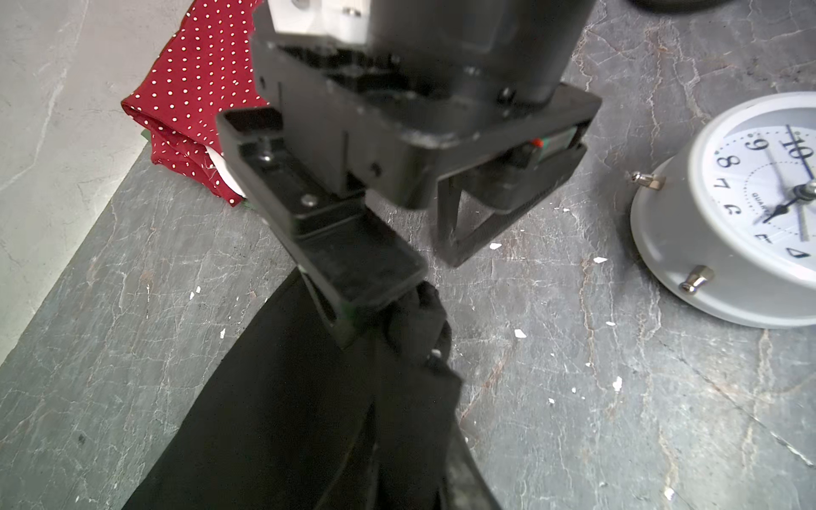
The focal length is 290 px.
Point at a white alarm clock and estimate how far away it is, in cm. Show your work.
Location: (723, 208)
Opposite edges: (723, 113), (723, 318)
Apparent size = 318 - 113 = 205 px
Physical size ≈ 8.3 cm
Depth = focal length · physical size / apparent size = 290 · 8.3 / 205 = 11.7 cm
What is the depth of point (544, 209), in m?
0.179
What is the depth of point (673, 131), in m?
0.173
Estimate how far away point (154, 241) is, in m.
0.284
